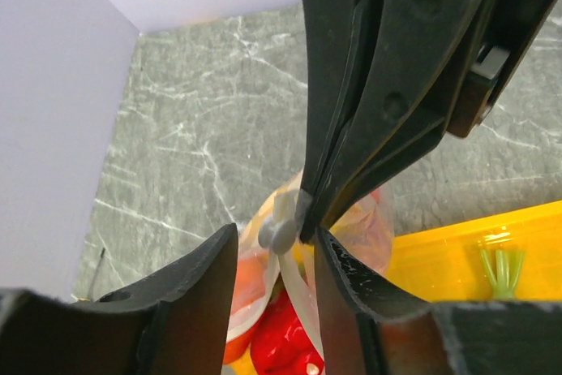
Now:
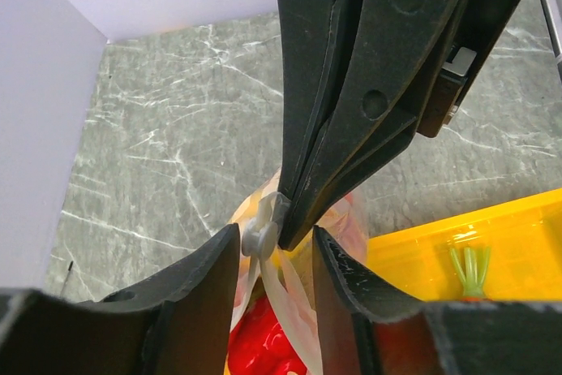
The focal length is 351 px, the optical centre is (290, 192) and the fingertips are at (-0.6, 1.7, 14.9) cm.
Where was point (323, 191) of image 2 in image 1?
[345, 190]
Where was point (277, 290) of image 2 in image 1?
[297, 284]
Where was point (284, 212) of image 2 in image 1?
[305, 208]
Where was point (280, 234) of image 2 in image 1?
[301, 229]
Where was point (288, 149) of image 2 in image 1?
[311, 147]
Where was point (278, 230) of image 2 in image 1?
[298, 226]
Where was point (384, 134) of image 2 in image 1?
[410, 134]
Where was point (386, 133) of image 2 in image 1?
[412, 133]
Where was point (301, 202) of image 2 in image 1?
[322, 199]
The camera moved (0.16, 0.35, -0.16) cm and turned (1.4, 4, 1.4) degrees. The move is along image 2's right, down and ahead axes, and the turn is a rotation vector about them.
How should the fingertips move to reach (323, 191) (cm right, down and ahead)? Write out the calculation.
Same point in image 1: (345, 190)
Lens distortion: small
With the camera's turn undone = (345, 190) rotated by (-1.4, -4, -1.4) degrees = (320, 198)
Disparity in y = 198 - 191 = 7 px, too small to triangulate
Estimated depth ≈ 13.9 cm
Right of the camera = (x - centre x) * depth / focal length = (323 - 290) * 13.9 / 351 = 1.3 cm
Down from the camera = (y - centre y) * depth / focal length = (191 - 192) * 13.9 / 351 = 0.0 cm
Offset = (right, down, depth) - fingertips = (1.3, 0.0, 13.9) - (-0.6, 1.7, 14.9) = (1.9, -1.7, -1.0) cm
Between the fingers? no
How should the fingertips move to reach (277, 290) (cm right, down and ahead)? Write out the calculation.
Same point in image 1: (297, 284)
Lens distortion: small
With the camera's turn undone = (297, 284) rotated by (-1.4, -4, -1.4) degrees = (275, 293)
Disparity in y = 293 - 290 = 3 px, too small to triangulate
Estimated depth ≈ 14.8 cm
Right of the camera = (x - centre x) * depth / focal length = (277 - 290) * 14.8 / 351 = -0.5 cm
Down from the camera = (y - centre y) * depth / focal length = (290 - 192) * 14.8 / 351 = 4.1 cm
Offset = (right, down, depth) - fingertips = (-0.5, 4.1, 14.8) - (-0.6, 1.7, 14.9) = (0.1, 2.4, -0.1) cm
Between the fingers? maybe
